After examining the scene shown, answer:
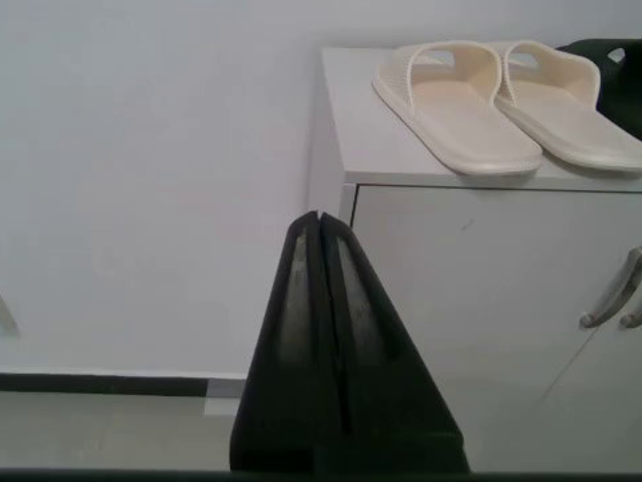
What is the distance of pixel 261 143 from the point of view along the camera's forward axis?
0.493 m

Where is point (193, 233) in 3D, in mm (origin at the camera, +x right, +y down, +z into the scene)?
(-172, -9, 564)

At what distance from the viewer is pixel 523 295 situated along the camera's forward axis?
1.071 feet

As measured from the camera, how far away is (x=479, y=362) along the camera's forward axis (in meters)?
0.379

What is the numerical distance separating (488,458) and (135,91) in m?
0.577

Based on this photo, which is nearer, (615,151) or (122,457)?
(615,151)

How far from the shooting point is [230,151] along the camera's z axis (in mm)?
496

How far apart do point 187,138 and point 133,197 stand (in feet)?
0.362

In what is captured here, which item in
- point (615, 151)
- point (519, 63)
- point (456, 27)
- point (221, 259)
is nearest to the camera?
point (615, 151)

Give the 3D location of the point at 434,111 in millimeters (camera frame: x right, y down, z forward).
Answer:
(72, -83, 287)

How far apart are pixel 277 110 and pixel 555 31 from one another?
0.967ft

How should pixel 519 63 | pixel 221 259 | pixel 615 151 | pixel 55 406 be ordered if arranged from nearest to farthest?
pixel 615 151
pixel 519 63
pixel 221 259
pixel 55 406

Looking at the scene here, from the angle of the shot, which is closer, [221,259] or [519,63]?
[519,63]

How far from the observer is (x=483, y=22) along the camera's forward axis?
17.53 inches

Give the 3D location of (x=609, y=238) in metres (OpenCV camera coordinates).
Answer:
(0.188, -0.001, 0.299)

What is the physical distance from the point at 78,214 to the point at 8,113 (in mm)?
141

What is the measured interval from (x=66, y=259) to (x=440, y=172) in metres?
0.533

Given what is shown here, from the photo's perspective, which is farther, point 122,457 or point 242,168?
point 122,457

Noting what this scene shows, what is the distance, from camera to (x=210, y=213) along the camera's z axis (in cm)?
54.7

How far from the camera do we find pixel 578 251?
303 mm

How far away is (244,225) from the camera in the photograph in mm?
562

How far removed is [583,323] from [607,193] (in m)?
0.125

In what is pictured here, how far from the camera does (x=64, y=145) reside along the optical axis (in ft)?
1.537
